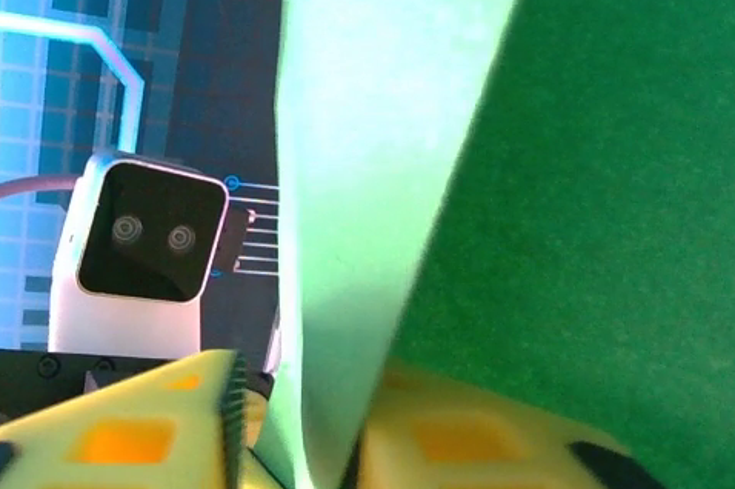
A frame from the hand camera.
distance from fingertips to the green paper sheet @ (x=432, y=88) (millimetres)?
55

